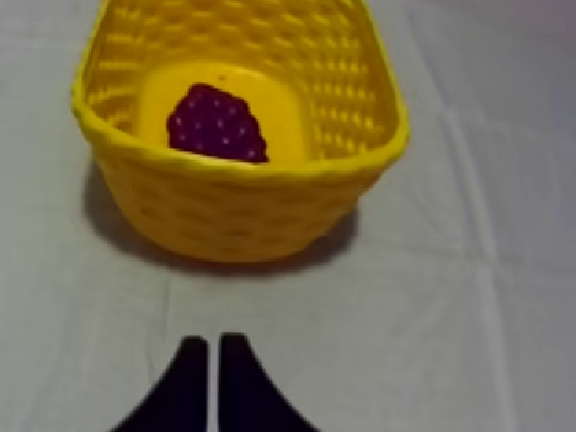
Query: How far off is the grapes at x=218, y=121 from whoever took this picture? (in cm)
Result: about 32.6 centimetres
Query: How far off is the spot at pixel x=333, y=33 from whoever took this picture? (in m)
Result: about 0.389 metres
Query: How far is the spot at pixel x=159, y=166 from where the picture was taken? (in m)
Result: about 0.228 metres
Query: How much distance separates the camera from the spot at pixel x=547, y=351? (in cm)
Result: about 32.4 centimetres
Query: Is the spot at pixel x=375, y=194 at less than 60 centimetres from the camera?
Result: yes
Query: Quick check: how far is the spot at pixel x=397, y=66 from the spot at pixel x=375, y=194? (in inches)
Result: about 6.9 inches
